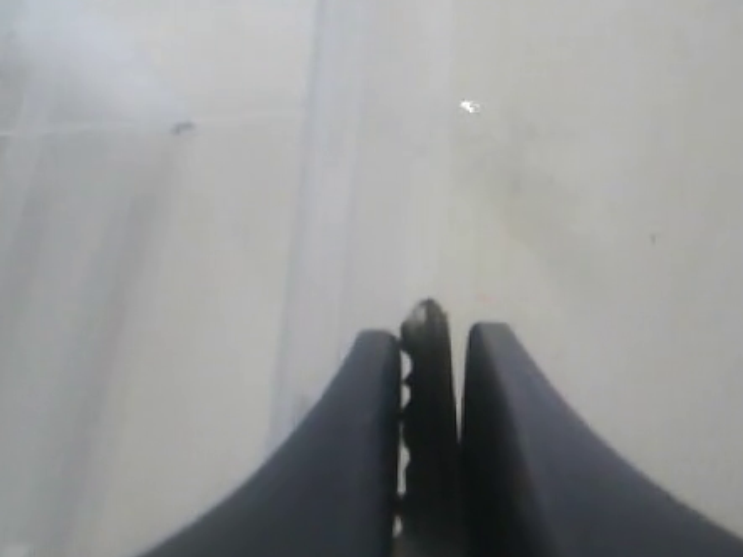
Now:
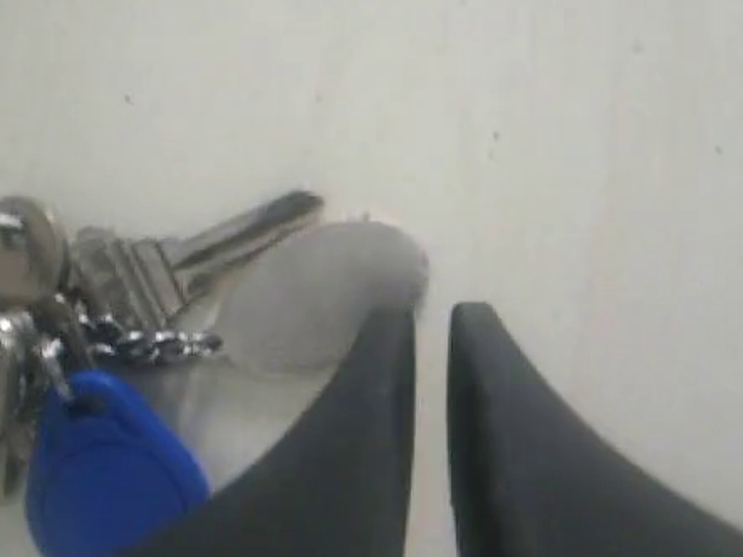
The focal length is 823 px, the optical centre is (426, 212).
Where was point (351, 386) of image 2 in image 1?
on the gripper
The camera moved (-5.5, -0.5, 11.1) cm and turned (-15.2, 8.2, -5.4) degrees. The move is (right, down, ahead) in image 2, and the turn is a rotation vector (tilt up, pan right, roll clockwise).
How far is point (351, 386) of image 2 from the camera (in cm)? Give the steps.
In image 1: it moves with the camera, so can't triangulate
Estimated depth ≈ 10.1 cm
